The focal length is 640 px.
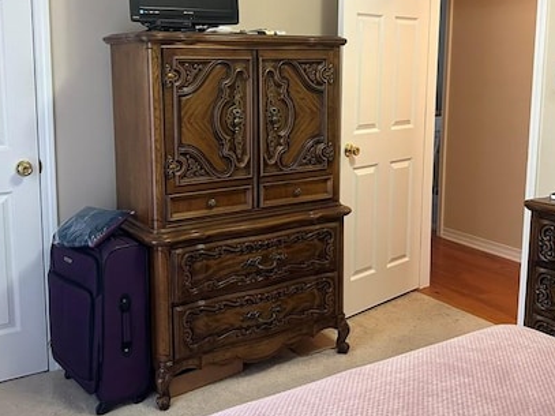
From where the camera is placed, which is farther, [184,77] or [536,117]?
[536,117]

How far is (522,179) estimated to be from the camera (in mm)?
4428

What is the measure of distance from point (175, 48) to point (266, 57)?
0.42m

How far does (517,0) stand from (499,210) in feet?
4.84

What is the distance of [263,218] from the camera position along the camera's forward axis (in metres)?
2.79

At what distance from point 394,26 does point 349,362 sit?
1765 millimetres

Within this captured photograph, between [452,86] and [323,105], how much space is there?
7.55 ft

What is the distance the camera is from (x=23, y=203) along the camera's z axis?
2.79m

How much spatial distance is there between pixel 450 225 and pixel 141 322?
3.12 m

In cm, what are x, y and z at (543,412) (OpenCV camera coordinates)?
(56, 43, 137)

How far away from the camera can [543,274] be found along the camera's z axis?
99.2 inches

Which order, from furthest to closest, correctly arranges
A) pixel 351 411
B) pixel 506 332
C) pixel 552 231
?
pixel 552 231
pixel 506 332
pixel 351 411

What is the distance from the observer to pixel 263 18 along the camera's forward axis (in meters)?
3.20

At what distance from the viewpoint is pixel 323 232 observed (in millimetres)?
2961

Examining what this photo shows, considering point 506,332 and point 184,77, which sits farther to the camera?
point 184,77

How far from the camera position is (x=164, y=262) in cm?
257

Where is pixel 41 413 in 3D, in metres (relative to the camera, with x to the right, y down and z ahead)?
(-0.94, 0.81, 2.64)

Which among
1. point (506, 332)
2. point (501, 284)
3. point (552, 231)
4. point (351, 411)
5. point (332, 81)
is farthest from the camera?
point (501, 284)

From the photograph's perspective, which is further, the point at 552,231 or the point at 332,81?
the point at 332,81

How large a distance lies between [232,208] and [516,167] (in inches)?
101

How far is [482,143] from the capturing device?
4.69 meters

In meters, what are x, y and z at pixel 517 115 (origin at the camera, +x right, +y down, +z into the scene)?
(1.66, -0.64, 4.39)

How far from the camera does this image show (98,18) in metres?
2.79
